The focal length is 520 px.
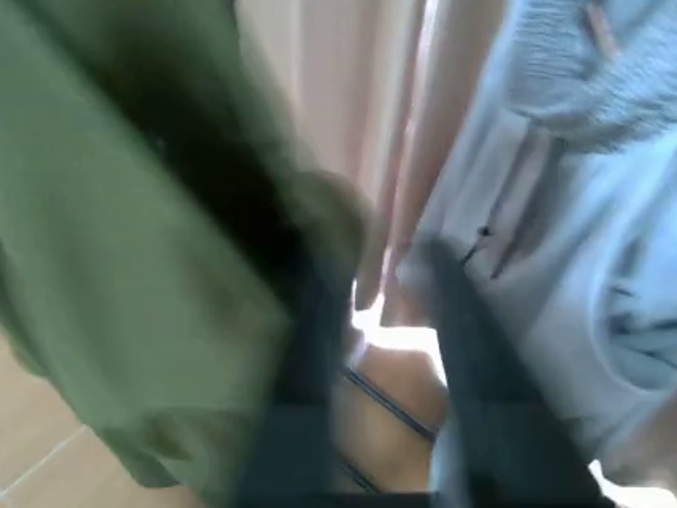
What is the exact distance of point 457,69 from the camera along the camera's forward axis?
0.74 metres

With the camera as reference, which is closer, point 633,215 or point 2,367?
point 633,215

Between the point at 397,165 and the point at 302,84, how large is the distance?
0.788ft

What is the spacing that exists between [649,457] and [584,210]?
92.7cm

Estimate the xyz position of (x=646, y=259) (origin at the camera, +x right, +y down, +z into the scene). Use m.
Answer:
(0.139, 0.003, 0.231)

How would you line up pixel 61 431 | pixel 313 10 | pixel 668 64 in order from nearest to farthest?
pixel 668 64 → pixel 313 10 → pixel 61 431

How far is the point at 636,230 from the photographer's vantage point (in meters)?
0.23

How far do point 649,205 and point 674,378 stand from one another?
3.27 inches

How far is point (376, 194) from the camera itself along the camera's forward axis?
1028mm

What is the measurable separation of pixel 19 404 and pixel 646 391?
4.154 feet

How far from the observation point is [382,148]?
3.071 ft

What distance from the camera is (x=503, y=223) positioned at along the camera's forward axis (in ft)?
1.35

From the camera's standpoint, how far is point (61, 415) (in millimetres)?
1129

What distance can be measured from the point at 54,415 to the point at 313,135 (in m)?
0.82

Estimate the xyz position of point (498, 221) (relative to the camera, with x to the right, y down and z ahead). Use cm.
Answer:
(13.0, -2.6, 41.8)

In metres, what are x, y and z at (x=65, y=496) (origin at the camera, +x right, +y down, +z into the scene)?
(-0.545, 0.484, 1.027)

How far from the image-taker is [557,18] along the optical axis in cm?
38.8

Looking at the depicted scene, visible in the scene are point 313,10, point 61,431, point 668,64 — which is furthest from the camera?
point 61,431

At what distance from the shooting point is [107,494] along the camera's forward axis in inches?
40.58

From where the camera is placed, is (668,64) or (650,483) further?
(650,483)

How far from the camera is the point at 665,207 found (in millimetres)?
225

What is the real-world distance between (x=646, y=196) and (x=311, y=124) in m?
0.87
